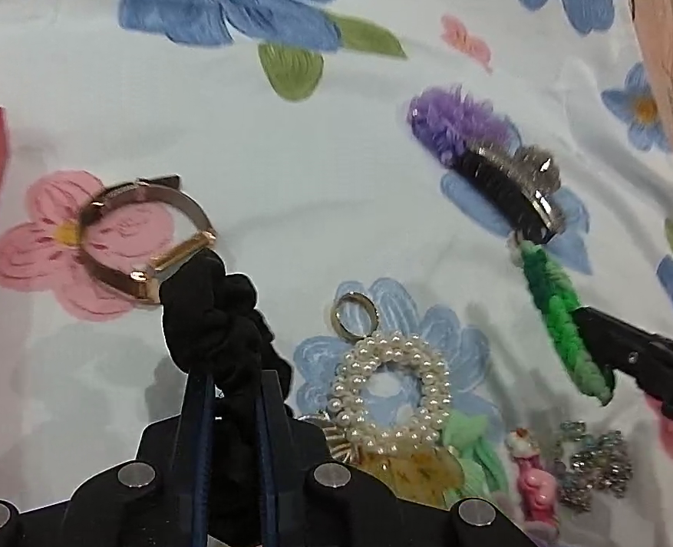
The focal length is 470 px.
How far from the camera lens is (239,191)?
0.232 meters

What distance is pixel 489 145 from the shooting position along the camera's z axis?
1.067ft

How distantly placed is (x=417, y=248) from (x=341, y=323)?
2.82 inches

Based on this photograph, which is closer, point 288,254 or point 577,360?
point 577,360

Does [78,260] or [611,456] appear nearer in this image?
[78,260]

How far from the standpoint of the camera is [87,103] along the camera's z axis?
221mm

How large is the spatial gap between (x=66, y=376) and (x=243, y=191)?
0.126m

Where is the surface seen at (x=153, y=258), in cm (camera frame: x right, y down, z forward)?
(-7.8, -0.7, 19.3)

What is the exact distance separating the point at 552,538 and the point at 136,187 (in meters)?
0.251

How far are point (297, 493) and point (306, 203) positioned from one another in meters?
0.185

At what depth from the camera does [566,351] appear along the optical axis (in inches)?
7.66

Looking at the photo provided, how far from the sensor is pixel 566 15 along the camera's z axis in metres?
0.530

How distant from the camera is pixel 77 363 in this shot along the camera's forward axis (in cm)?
15.6

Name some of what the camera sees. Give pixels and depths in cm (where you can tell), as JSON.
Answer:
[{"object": "rose-gold bracelet watch", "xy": [146, 242]}, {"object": "pearl ring charm", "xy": [391, 392]}, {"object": "sparkly chain", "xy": [595, 461]}, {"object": "small pink figure charm", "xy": [533, 484], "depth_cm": 19.6}, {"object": "black scrunchie", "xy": [226, 327], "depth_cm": 12.1}]

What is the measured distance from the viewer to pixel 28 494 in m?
0.121

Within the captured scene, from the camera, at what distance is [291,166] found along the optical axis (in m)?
0.256

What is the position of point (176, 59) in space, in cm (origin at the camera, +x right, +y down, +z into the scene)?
(-9.6, -13.6, 26.5)

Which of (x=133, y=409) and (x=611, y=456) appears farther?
(x=611, y=456)
